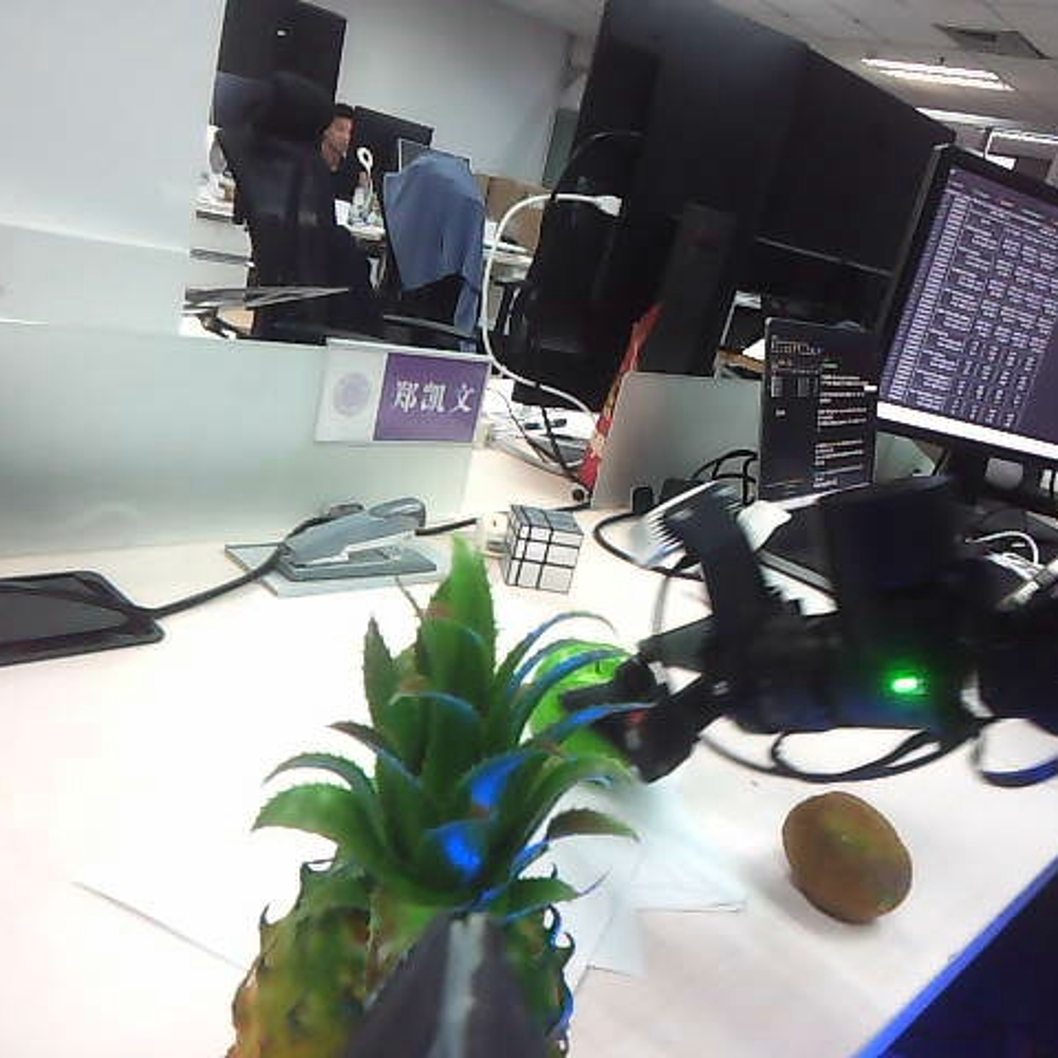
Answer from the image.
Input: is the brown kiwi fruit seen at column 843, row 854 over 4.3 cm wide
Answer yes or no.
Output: Yes
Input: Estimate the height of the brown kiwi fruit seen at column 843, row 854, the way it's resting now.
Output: 4.9 cm
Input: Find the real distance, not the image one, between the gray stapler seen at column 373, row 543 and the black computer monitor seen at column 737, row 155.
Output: 77.8 cm
